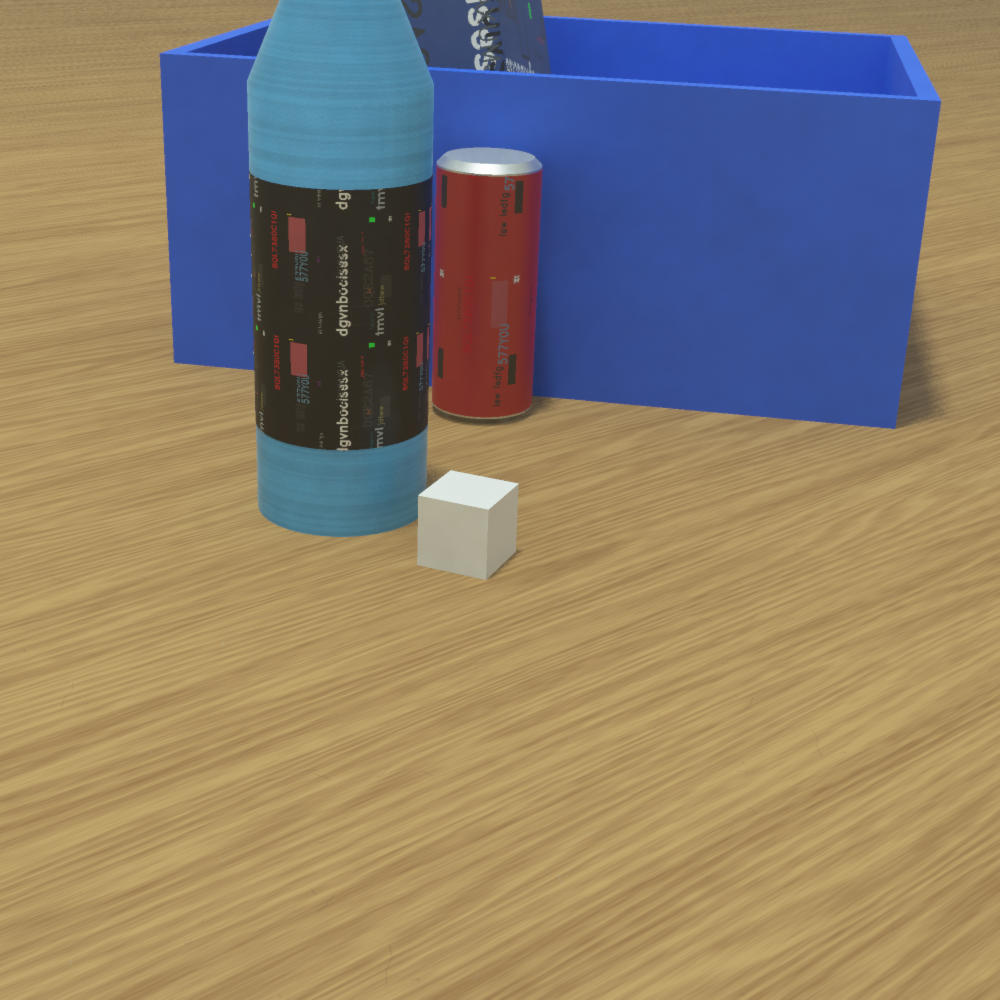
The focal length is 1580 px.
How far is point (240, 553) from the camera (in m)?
0.66
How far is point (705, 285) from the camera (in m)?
0.82
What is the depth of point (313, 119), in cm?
61.2
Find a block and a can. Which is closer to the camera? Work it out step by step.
Block: pixel (467, 524), depth ≈ 64.0 cm
Can: pixel (485, 283), depth ≈ 78.5 cm
Depths: 64.0 < 78.5
Closer to the camera: block
